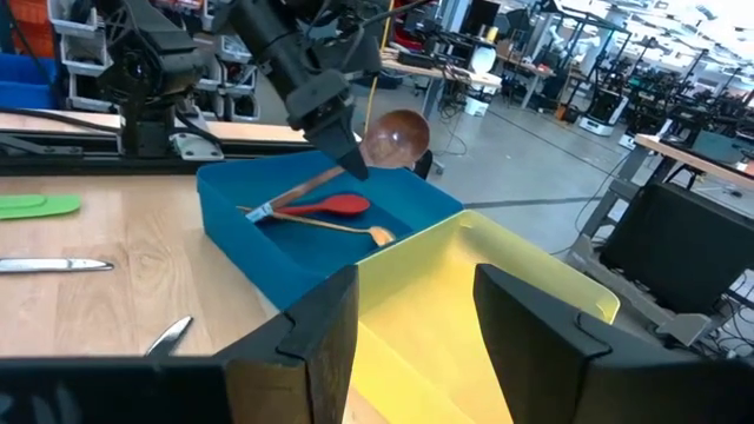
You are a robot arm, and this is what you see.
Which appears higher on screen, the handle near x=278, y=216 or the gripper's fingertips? The handle near x=278, y=216.
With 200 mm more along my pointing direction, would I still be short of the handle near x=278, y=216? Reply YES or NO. YES.
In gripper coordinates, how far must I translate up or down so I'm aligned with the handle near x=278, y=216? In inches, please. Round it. 4 in down.
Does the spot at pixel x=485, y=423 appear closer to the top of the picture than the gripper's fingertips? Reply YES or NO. NO.
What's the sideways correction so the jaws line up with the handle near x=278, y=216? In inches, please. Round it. 5 in left.
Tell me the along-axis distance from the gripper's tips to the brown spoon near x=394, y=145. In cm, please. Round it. 30 cm.
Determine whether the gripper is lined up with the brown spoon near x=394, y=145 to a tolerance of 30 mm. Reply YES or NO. YES.
